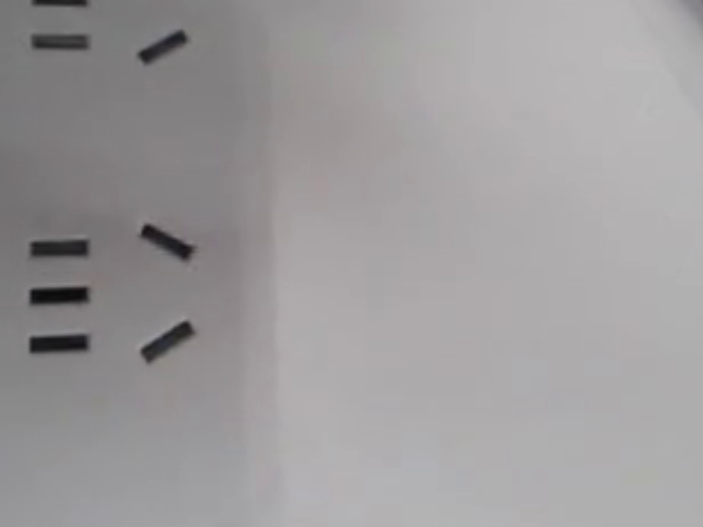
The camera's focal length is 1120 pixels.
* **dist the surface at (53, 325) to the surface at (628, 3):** 5 inches.
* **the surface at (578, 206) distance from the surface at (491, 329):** 1 inch.
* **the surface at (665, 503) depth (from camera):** 8 inches.
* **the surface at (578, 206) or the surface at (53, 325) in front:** The surface at (53, 325).
